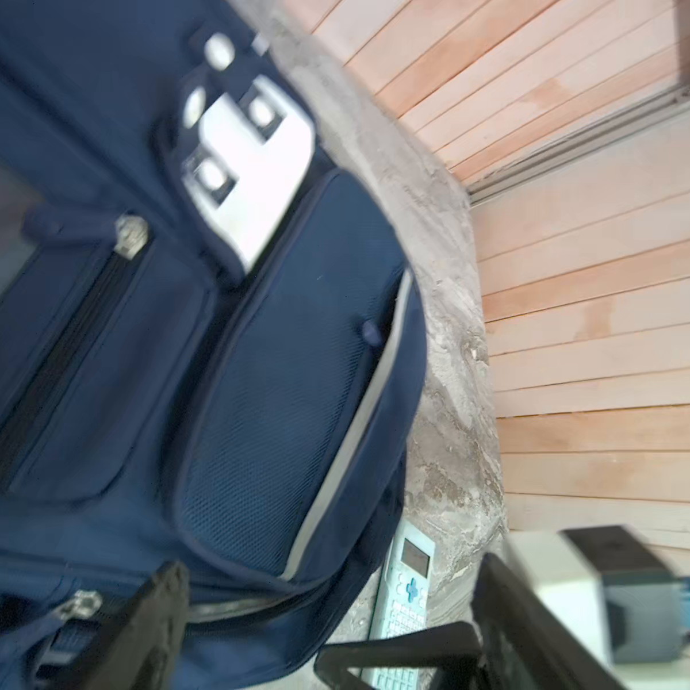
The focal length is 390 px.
Operator: With pixel x increasing to the right, is the image centre's x minus the bag at (107, 355)'s x-coordinate positive or negative?
A. negative
B. positive
Robot: B.
Operator: Is the bag at (107, 355) more or less of a hazard to an arm working on the right side of the view than to one on the left?
A. more
B. less
Robot: B.
